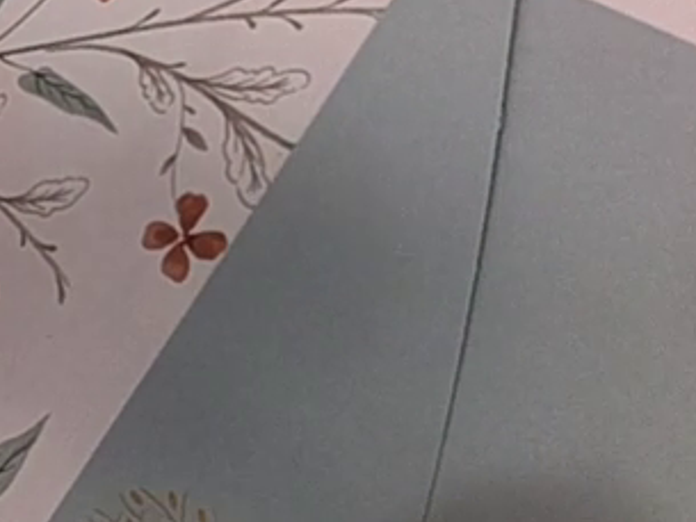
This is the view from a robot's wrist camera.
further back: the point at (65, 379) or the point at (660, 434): The point at (65, 379).
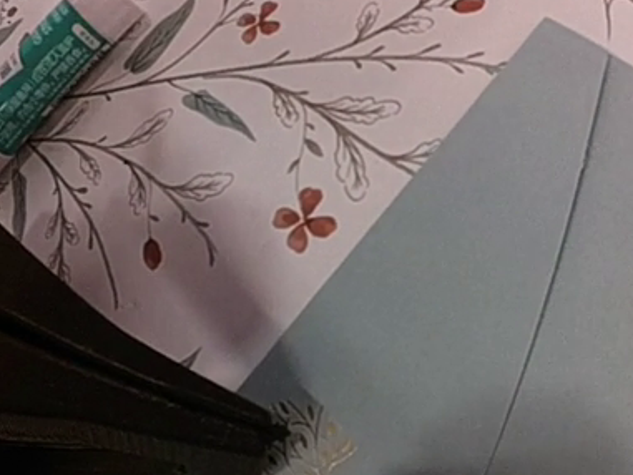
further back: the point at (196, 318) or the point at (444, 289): The point at (196, 318).
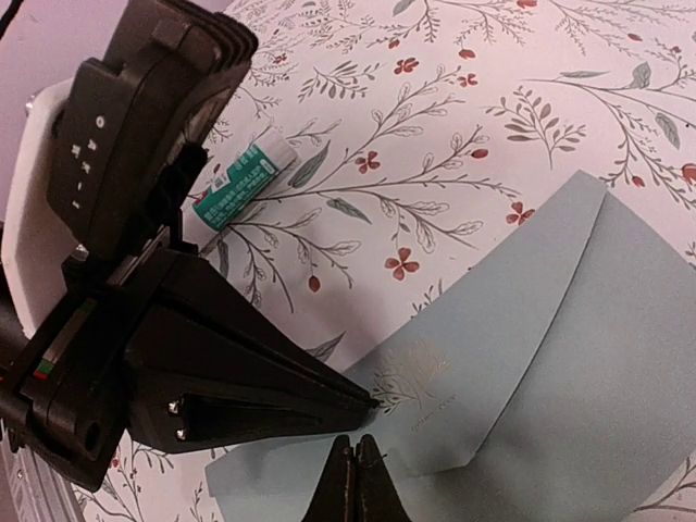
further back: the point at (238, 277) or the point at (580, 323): The point at (238, 277).
